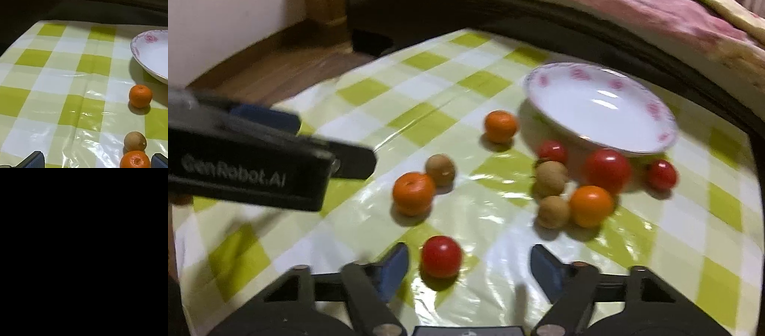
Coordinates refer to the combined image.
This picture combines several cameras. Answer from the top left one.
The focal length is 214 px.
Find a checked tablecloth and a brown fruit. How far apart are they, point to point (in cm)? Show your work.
Checked tablecloth: at (48, 97), depth ≈ 29.5 cm
Brown fruit: at (134, 141), depth ≈ 22.9 cm
Difference across the image ≈ 12.1 cm
Depth difference = 29.5 − 22.9 = 6.6 cm
Total distance = √(difference across the image² + depth difference²) = √(12.1² + 6.6²) = 13.8 cm
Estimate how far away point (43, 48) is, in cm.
38.6
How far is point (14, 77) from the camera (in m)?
0.321
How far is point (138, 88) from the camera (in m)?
0.283
